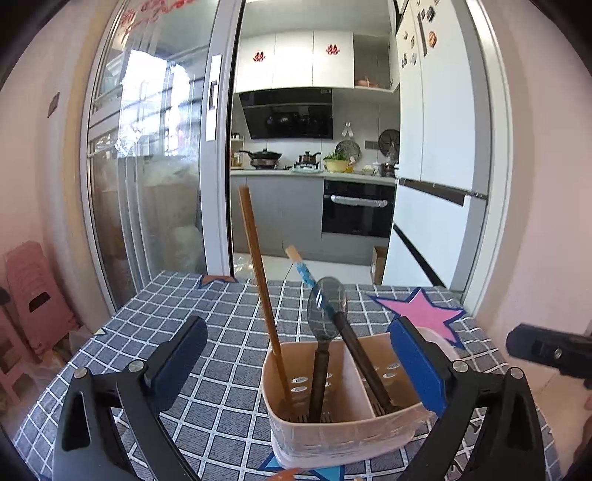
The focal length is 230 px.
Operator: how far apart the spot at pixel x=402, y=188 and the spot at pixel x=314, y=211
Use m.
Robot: 0.864 m
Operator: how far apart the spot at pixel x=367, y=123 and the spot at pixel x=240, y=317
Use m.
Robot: 2.287 m
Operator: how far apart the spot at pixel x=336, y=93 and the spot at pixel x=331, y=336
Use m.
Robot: 2.216 m
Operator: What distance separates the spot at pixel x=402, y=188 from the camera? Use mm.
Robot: 1160 mm
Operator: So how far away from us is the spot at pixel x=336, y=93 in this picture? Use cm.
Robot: 172.0 cm
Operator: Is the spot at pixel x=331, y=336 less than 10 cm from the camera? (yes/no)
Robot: no
